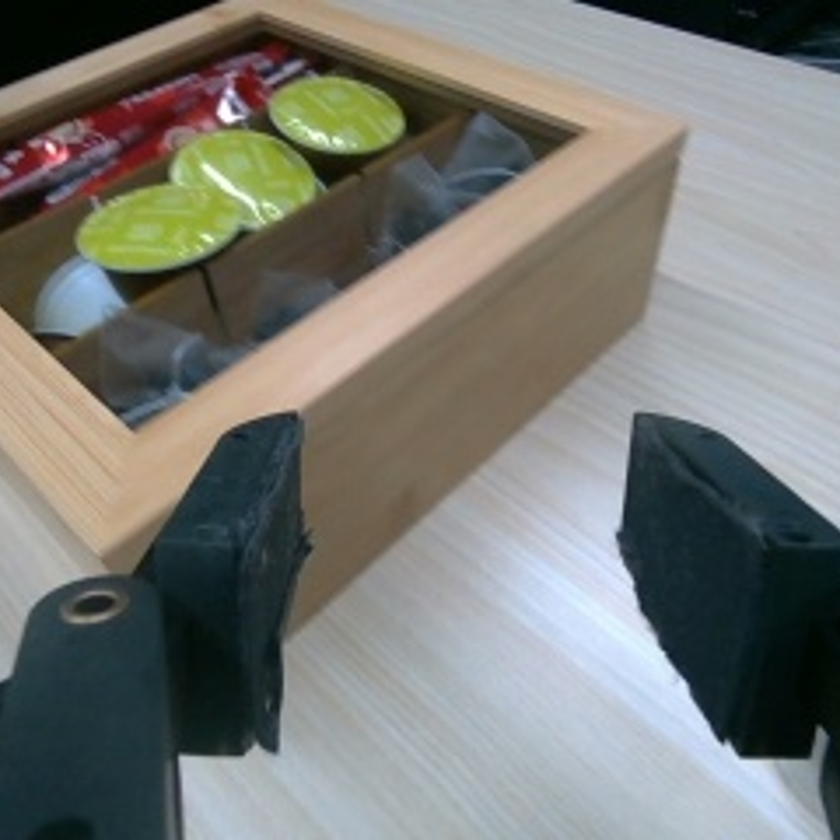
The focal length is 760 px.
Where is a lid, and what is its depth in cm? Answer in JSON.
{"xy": [334, 113], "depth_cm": 30.1}
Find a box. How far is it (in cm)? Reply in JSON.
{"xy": [463, 323], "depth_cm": 21.5}
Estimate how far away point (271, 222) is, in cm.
25.3
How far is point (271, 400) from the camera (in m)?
0.181
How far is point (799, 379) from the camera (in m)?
0.293
